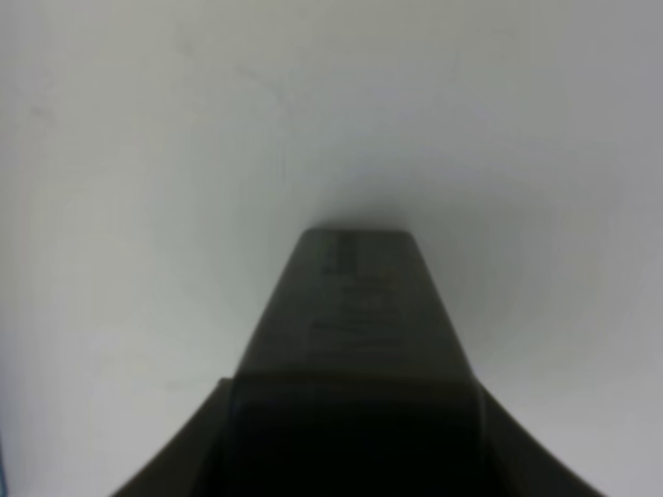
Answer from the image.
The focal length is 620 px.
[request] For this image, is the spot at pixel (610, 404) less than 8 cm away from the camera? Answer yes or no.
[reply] no
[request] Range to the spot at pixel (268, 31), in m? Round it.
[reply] 0.16 m
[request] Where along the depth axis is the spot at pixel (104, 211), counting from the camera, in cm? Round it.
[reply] 18 cm
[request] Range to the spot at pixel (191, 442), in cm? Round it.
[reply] 9 cm
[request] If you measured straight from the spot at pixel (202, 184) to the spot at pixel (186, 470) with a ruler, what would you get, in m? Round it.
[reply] 0.10 m
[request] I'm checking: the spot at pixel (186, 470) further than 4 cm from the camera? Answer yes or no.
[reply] yes
